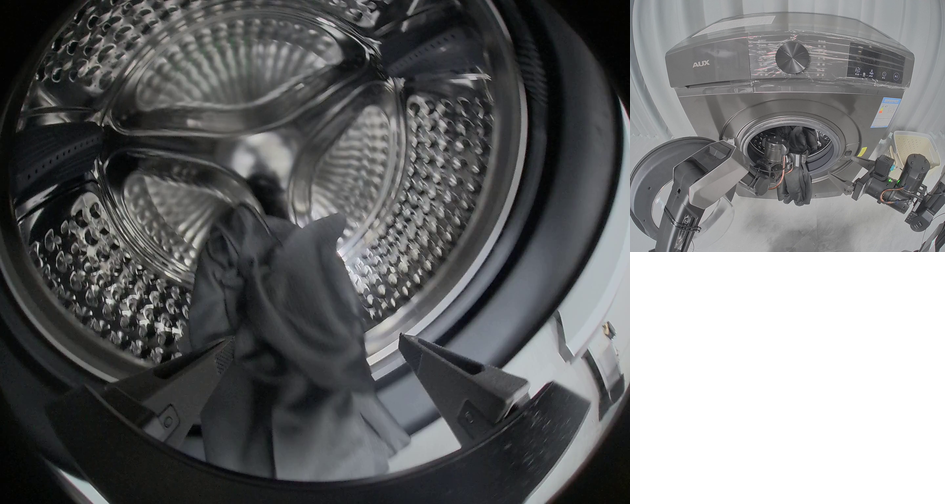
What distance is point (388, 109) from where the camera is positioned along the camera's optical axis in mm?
210

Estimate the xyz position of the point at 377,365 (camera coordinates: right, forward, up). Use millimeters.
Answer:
(55, 128, -101)

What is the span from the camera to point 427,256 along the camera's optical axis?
22.4 centimetres

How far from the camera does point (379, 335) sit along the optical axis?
0.15 metres

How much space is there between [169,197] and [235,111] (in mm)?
146

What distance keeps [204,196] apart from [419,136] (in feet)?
1.08

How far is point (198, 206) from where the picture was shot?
20.6cm

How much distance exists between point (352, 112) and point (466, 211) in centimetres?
20.5

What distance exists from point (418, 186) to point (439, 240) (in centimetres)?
9.5

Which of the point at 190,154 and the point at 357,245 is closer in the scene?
the point at 190,154

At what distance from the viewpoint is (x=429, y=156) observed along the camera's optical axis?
20.6cm

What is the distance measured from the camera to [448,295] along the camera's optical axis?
0.12m

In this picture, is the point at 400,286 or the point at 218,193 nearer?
the point at 218,193

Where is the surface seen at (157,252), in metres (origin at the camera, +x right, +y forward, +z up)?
(-0.247, 0.210, -0.001)

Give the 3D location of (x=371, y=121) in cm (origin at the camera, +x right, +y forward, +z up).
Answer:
(9.4, 22.8, 21.0)

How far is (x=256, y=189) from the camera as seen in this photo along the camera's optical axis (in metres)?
0.20

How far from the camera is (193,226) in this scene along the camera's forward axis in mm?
218

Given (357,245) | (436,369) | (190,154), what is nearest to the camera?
(436,369)

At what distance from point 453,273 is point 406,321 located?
0.202ft

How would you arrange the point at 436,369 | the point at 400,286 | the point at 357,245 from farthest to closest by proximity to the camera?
the point at 357,245, the point at 400,286, the point at 436,369

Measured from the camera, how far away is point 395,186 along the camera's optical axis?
288 mm

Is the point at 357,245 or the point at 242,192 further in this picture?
the point at 357,245

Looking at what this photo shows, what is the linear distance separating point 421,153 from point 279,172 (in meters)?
0.22
